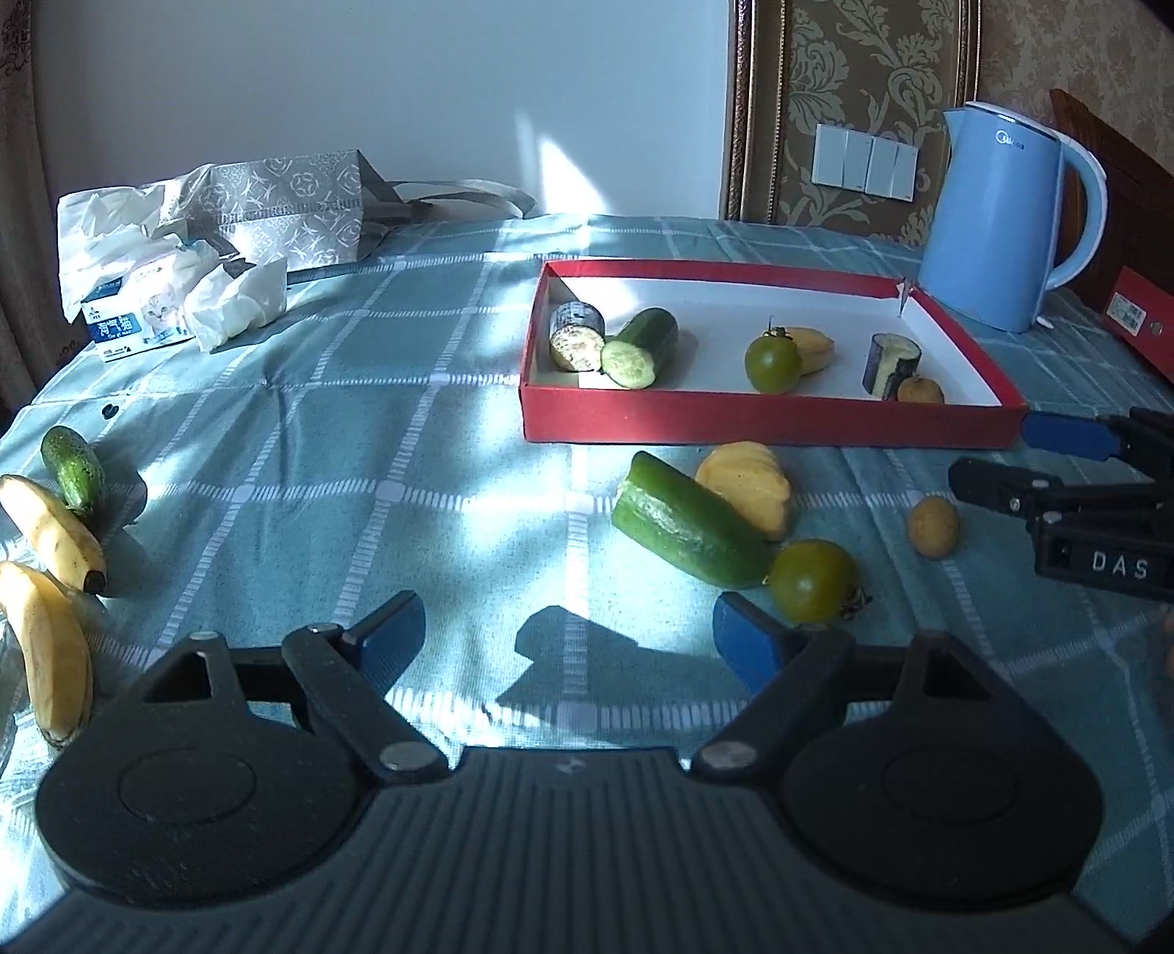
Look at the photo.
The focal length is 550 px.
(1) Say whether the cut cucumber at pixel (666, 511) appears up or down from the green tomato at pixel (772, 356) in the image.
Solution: down
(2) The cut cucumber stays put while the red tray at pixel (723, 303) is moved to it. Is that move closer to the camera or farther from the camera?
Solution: closer
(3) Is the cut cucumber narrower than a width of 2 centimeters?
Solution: no
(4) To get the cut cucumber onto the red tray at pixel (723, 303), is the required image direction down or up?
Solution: up
